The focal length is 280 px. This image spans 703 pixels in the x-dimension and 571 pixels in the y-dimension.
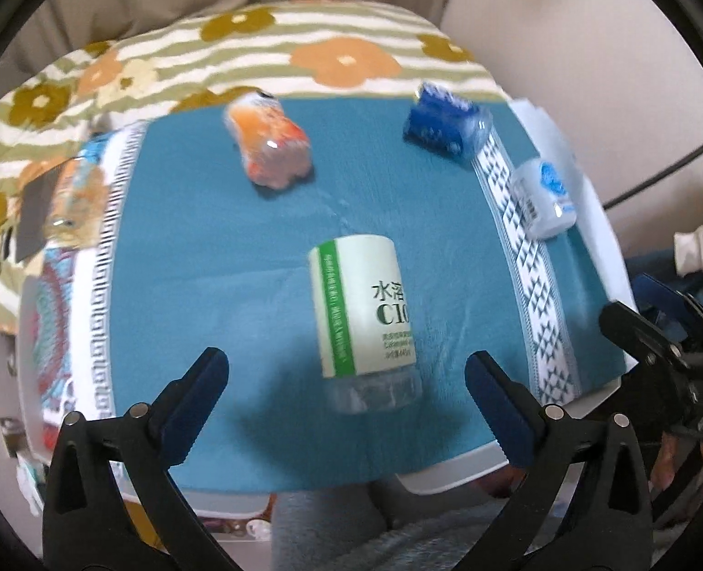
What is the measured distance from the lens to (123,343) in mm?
184

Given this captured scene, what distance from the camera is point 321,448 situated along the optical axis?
0.621 feet

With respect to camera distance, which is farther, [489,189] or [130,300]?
[489,189]

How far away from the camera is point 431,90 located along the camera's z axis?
0.228 meters

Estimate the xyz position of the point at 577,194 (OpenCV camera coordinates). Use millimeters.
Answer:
(286, -110, 255)

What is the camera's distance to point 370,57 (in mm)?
584

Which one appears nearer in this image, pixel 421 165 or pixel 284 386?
pixel 284 386

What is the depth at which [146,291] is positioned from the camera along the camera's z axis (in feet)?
0.658

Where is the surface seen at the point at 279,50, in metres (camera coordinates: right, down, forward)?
(-0.194, -0.636, 0.551)

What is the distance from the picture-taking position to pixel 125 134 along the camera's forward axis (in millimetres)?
234

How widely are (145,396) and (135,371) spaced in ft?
0.075

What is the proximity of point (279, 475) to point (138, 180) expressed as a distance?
0.316 meters

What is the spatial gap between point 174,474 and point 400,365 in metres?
0.209

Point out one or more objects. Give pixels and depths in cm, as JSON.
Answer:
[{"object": "teal cloth", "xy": [213, 265], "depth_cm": 21.6}, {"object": "blue logo", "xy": [551, 177], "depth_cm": 22.5}, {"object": "orange cup", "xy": [273, 146], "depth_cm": 19.3}, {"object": "blue cup", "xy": [446, 123], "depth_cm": 23.7}]

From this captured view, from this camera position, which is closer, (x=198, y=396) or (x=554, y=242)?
(x=198, y=396)

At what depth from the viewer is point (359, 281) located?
0.539ft

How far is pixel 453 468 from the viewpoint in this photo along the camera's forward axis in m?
0.186

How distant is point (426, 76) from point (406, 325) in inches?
28.87
